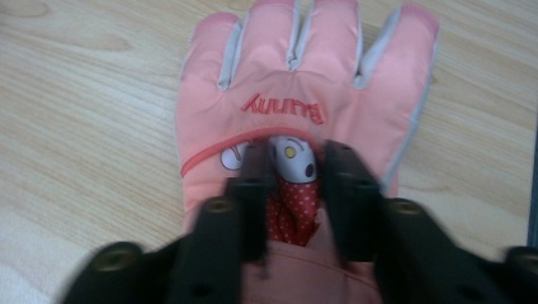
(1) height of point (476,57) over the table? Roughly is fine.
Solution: around 0.00 m
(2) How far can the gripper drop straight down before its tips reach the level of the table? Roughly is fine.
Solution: around 0.02 m
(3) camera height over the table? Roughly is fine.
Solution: around 0.13 m
